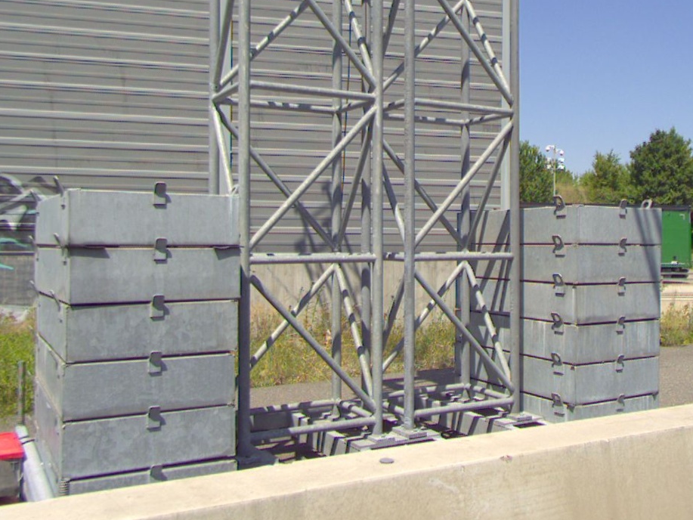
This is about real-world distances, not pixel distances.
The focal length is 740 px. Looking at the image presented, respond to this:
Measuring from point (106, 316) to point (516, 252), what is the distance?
275cm

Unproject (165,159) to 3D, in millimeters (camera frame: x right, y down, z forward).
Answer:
(-2283, -1232, 9577)

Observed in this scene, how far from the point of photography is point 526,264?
4.86 m

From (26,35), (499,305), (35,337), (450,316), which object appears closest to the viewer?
(35,337)

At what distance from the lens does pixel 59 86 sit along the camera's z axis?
933 centimetres

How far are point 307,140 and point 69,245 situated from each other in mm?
6878

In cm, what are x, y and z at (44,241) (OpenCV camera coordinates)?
(-130, -8, 333)

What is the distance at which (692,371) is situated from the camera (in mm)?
7706

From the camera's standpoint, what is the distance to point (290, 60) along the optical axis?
32.2 ft

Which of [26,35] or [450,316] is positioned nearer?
[450,316]

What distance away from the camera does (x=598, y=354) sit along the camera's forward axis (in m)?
4.62

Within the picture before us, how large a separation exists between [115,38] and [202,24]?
220 inches

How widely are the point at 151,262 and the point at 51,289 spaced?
0.43m

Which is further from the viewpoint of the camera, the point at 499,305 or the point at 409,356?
the point at 409,356

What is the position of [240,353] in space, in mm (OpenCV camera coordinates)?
(-1032, 887, 7539)

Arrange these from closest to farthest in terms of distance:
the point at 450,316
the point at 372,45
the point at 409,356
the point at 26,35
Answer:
the point at 372,45, the point at 450,316, the point at 409,356, the point at 26,35

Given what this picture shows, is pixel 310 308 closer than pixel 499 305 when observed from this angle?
No

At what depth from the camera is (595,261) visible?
461 cm

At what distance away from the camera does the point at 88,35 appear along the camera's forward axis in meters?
9.33

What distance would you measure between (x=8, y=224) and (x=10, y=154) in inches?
32.2

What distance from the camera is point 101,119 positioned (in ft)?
31.0

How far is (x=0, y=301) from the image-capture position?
30.6 ft

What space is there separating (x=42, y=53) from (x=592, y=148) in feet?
195
